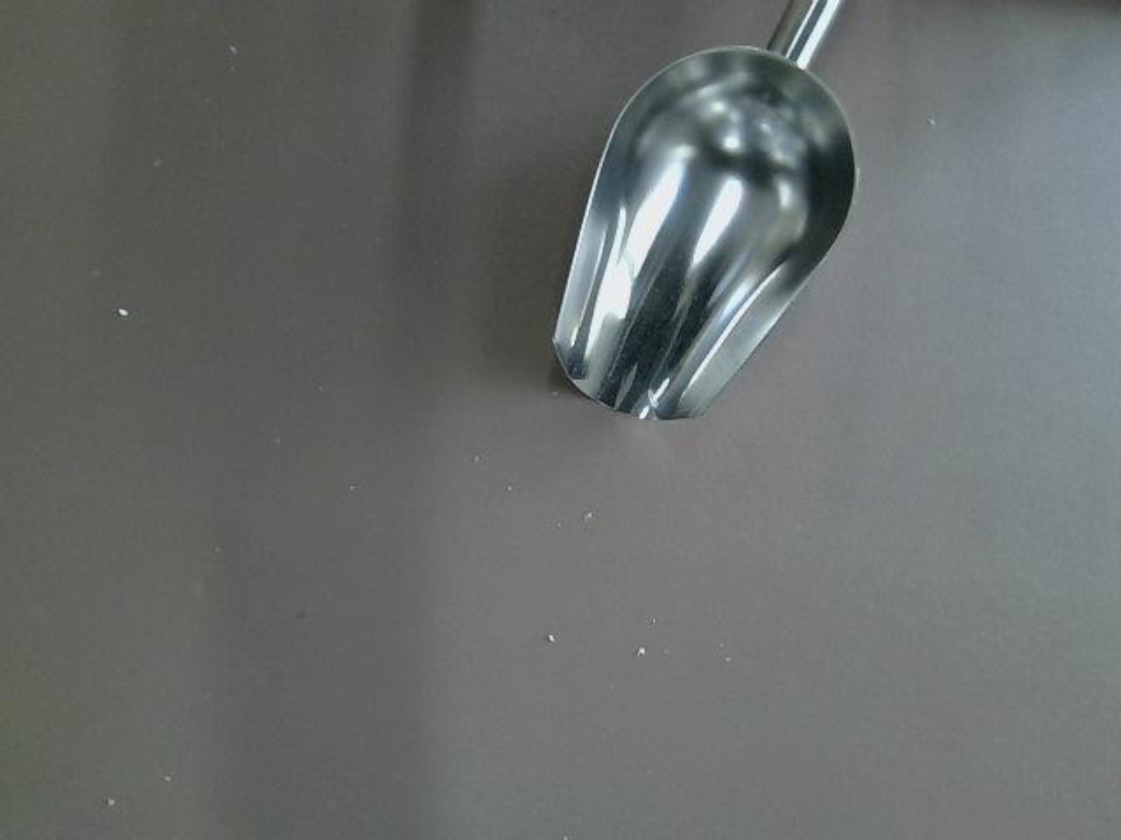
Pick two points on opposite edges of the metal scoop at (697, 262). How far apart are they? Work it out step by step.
Actual span ≈ 15.6 cm
Edge pixels: (646, 417), (774, 34)
Apparent span = √((774 − 646)² + (417 − 34)²) = 404 px
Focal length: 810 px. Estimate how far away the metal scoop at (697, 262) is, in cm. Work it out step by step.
Distance from the camera = focal length × actual span ÷ apparent span = 810 × 15.6 ÷ 404 = 31.3 cm
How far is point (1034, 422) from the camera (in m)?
0.358
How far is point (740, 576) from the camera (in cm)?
35.3
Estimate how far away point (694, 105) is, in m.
0.313
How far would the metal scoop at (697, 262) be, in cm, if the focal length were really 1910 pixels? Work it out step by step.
Distance from the camera = focal length × actual span ÷ apparent span = 1910 × 15.6 ÷ 404 = 73.8 cm
